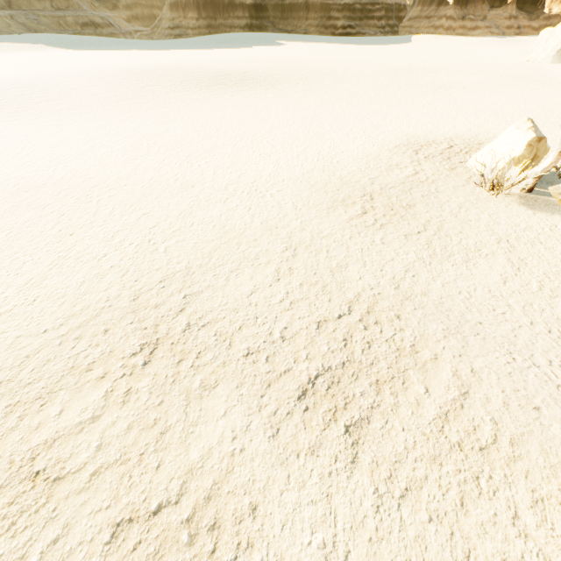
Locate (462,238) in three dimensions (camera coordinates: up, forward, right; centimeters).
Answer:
(103, 697, 452)

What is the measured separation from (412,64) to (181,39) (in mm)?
58045

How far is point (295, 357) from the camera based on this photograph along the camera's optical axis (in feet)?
14.9

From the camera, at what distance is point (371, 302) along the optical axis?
5410mm

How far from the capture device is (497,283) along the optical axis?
19.0 feet

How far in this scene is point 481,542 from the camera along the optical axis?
116 inches

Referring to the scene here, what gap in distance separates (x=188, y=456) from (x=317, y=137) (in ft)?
43.6

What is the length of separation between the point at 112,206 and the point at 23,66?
42886 millimetres

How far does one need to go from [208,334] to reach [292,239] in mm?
3248

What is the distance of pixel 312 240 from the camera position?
22.8 feet

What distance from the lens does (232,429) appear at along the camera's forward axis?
3.75m

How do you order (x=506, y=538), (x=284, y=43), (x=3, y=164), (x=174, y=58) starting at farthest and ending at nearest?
(x=284, y=43) > (x=174, y=58) > (x=3, y=164) > (x=506, y=538)

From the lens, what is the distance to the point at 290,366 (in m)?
4.42

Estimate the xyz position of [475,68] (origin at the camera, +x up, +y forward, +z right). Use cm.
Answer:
(2288, 3031, 2108)

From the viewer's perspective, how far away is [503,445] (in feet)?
11.8

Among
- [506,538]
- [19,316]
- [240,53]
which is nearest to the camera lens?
[506,538]

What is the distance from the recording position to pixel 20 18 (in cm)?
5597

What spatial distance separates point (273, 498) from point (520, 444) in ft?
10.5

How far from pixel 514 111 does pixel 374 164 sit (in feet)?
42.4

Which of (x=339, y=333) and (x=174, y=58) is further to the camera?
(x=174, y=58)

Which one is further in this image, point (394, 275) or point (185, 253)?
point (185, 253)

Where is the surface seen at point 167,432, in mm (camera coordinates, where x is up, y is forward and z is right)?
(-2019, 3725, -1496)

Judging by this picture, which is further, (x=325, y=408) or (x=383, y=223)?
(x=383, y=223)
